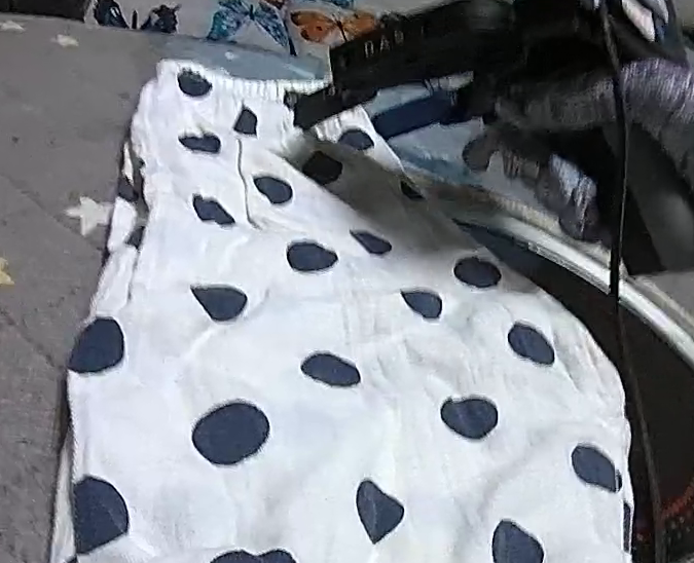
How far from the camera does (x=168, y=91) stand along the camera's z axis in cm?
40.3

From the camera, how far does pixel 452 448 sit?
0.244 meters

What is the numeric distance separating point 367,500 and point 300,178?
21.5 cm

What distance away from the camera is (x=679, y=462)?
286 millimetres

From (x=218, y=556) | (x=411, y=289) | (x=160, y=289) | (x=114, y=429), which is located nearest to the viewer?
(x=218, y=556)

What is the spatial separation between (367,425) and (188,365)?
6.2cm

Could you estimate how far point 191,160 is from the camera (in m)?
0.360

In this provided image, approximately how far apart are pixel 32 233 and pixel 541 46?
220 millimetres

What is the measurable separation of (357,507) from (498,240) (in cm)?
22.6

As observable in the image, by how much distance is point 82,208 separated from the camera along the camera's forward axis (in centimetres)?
32.2

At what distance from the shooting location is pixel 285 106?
1.452 feet

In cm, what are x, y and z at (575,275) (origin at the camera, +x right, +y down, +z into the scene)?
(12.1, -0.5, 39.7)

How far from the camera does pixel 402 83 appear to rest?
0.346 meters

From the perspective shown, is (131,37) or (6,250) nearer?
(6,250)

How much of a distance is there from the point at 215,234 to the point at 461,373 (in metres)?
0.117

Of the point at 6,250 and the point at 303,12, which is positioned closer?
the point at 6,250

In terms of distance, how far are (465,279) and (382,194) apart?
0.261 ft

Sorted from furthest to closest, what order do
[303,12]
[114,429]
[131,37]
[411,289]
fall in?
1. [303,12]
2. [131,37]
3. [411,289]
4. [114,429]

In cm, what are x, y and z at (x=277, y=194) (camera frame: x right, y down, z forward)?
(-3.4, -4.2, 36.4)

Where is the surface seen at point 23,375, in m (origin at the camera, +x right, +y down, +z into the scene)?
(-0.104, 0.025, 0.228)

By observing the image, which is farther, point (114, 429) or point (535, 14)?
point (535, 14)

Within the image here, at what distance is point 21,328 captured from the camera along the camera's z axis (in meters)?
0.246

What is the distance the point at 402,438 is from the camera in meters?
0.242
